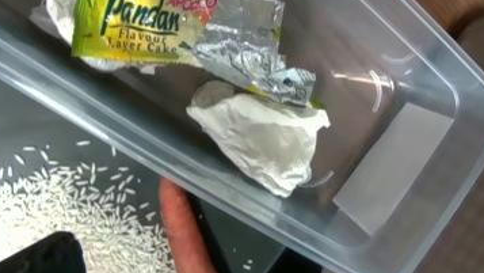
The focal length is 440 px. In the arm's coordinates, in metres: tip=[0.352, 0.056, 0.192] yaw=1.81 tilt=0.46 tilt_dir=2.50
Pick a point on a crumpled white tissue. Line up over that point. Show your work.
Crumpled white tissue: at (256, 131)
Spot straight below the gripper: (173, 102)
Error right in the picture: about 0.044 m
Error up in the picture: about -0.014 m
Picture right, in the arm's axes = (cos(yaw), sin(yaw)) = (cos(1.81), sin(1.81)) = (-0.237, 0.972)
Picture up, in the arm's axes = (-sin(yaw), cos(yaw)) = (-0.972, -0.237)
Move = error right * picture right + error up * picture up = 0.044 * (-0.237, 0.972) + (-0.014) * (-0.972, -0.237) = (0.003, 0.046) m
New position = tip + move = (0.352, 0.056) + (0.003, 0.046) = (0.355, 0.102) m
Length of the move = sqrt(0.003^2 + 0.046^2) = 0.046 m
Lined up before the move (within 0.02 m)? 0.046 >= 0.02, so no
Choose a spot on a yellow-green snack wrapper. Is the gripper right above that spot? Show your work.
Yellow-green snack wrapper: at (170, 15)
Spot straight below the gripper: (173, 102)
Error right in the picture: about -0.003 m
Error up in the picture: about 0.053 m
Picture right, in the arm's axes = (cos(yaw), sin(yaw)) = (cos(1.81), sin(1.81)) = (-0.237, 0.972)
Picture up, in the arm's axes = (-sin(yaw), cos(yaw)) = (-0.972, -0.237)
Move = error right * picture right + error up * picture up = -0.003 * (-0.237, 0.972) + 0.053 * (-0.972, -0.237) = (-0.051, -0.015) m
New position = tip + move = (0.352, 0.056) + (-0.051, -0.015) = (0.301, 0.041) m
Length of the move = sqrt((-0.051)^2 + (-0.015)^2) = 0.053 m
Lined up (within 0.02 m)? 0.053 >= 0.02, so no
